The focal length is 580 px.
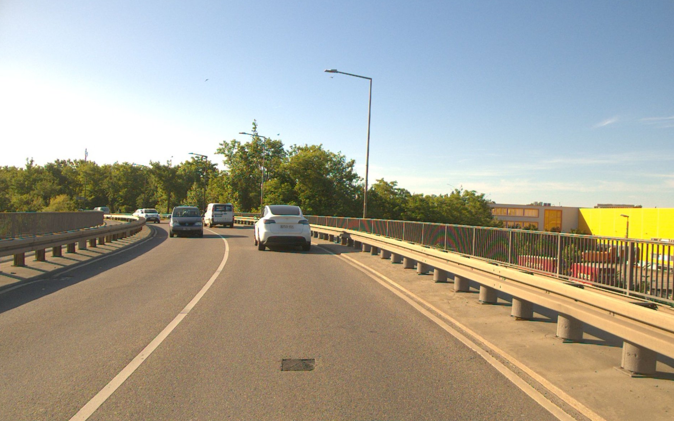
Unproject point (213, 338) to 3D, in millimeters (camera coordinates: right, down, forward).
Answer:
(-1451, 1438, 6836)

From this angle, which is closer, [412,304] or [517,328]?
[517,328]

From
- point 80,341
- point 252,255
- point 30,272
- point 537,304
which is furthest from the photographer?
point 252,255

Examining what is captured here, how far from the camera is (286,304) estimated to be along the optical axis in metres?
9.26

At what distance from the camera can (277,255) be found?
61.2 ft

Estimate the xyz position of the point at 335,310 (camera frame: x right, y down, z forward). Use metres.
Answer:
(-0.03, 1.44, 8.72)

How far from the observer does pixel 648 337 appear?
459 centimetres

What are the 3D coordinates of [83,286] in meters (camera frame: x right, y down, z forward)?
(-4.95, 1.41, 11.34)

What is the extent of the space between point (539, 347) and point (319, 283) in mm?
6360

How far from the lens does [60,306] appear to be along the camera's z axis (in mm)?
9033

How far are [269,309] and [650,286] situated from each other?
6194 millimetres

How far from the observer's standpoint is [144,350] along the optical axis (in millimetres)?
6222

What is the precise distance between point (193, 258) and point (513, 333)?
1240cm

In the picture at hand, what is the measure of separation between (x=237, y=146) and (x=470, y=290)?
63.3 meters

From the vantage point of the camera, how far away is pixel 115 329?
294 inches

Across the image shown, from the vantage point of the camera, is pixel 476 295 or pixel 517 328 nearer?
pixel 517 328

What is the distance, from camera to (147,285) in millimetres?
11626

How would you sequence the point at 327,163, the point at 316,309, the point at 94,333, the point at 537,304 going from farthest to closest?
the point at 327,163 > the point at 316,309 > the point at 537,304 > the point at 94,333

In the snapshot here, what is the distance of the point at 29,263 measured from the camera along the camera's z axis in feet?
47.0

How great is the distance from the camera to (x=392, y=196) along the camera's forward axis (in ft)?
260

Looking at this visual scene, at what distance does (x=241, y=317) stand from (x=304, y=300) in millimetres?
1719

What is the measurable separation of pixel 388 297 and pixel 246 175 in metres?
56.8

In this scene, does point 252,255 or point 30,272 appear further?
point 252,255
